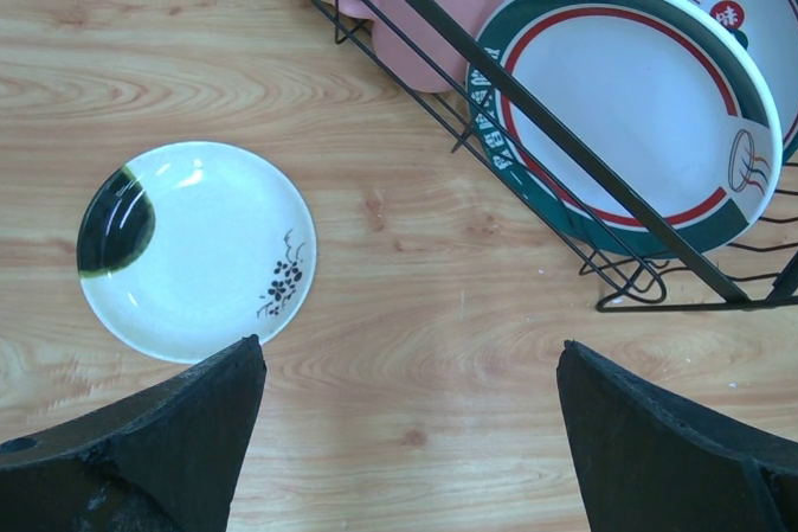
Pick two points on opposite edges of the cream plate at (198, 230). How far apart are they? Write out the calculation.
Physical size ~ 15.2 cm
Edges: (80, 282), (310, 217)
Apparent size = sqrt((310 - 80)**2 + (282 - 217)**2) = 239 px
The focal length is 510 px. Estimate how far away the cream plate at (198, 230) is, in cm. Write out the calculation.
Depth = focal length * physical size / apparent size = 510 * 15.2 / 239 = 32.4 cm
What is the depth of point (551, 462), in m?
0.39
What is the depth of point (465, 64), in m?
0.34
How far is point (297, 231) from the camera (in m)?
0.36
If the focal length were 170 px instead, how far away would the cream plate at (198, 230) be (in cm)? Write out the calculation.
Depth = focal length * physical size / apparent size = 170 * 15.2 / 239 = 10.8 cm
